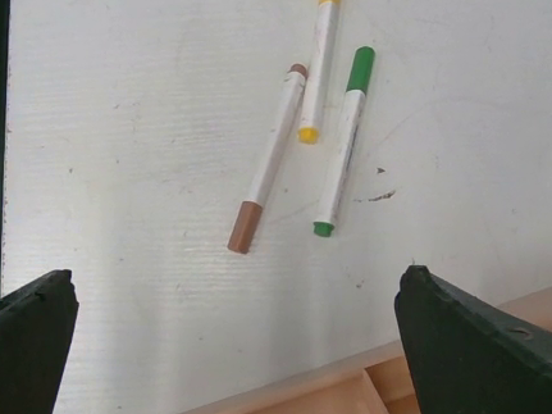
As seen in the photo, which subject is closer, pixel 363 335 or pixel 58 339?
pixel 58 339

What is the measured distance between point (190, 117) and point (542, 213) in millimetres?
227

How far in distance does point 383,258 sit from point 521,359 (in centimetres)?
25.4

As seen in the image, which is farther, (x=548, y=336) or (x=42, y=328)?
(x=42, y=328)

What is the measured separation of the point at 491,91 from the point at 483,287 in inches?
4.96

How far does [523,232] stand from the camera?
1.148 feet

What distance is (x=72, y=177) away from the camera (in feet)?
1.092

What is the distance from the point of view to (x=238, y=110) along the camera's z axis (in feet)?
1.145

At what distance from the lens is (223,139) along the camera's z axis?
1.131 ft

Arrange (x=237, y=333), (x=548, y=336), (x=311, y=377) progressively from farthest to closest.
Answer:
(x=237, y=333), (x=311, y=377), (x=548, y=336)

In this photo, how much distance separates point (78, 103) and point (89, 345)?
0.150m

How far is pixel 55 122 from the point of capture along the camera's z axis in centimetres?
33.8

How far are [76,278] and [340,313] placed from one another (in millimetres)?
159

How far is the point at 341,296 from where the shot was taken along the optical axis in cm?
33.3

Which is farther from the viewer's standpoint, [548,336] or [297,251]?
[297,251]

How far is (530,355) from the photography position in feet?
0.288

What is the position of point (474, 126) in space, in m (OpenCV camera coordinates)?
(0.125, -0.051, 0.360)

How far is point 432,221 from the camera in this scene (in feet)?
1.137

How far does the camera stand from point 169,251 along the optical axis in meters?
0.329

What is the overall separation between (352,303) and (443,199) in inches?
3.41

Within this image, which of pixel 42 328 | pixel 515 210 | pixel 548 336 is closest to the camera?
pixel 548 336

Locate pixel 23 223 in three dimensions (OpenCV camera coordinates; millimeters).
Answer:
(-153, 10, 325)

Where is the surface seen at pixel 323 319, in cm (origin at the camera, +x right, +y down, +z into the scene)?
(2.8, 6.7, 33.0)
